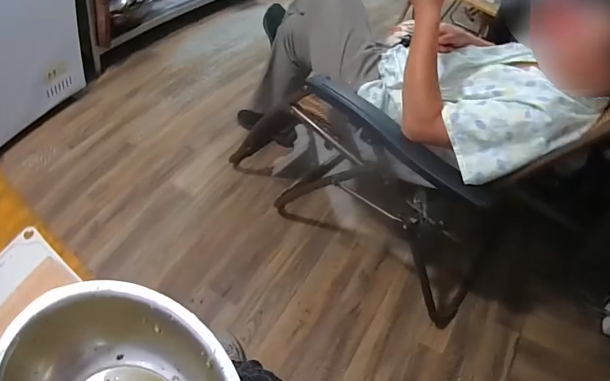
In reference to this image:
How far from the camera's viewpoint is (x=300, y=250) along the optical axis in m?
1.36

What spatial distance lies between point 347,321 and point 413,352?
0.729 feet

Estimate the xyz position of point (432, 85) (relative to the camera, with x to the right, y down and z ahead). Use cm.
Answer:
(26.4, -22.5, 80.7)

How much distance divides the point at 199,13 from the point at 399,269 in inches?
83.70

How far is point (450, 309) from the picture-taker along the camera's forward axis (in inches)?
48.68

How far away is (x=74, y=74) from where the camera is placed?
62.77 inches

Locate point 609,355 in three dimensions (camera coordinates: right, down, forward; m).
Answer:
(1.113, 0.636, 1.107)

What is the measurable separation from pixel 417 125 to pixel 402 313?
658mm

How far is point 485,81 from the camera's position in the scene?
0.85 m

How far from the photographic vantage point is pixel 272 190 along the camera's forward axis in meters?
1.48

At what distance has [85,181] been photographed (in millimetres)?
1412

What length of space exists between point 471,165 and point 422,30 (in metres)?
0.30

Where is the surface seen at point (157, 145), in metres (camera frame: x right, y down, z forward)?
(-0.611, -0.181, 1.581)

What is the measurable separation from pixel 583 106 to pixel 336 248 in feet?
2.96

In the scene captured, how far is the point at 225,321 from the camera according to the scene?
3.706 feet

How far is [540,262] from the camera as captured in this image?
4.374 feet

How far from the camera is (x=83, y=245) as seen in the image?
3.972 feet

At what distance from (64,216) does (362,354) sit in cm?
112.7
